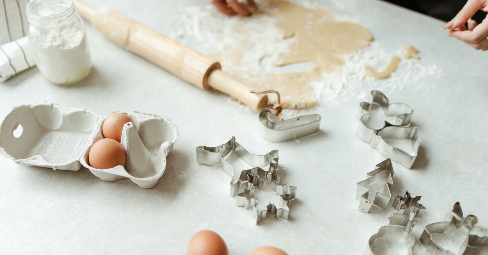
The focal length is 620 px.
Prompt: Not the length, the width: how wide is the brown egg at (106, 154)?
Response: 4.3 cm

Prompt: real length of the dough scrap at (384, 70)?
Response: 5.3 cm

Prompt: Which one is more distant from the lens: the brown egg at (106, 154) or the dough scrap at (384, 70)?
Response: The dough scrap

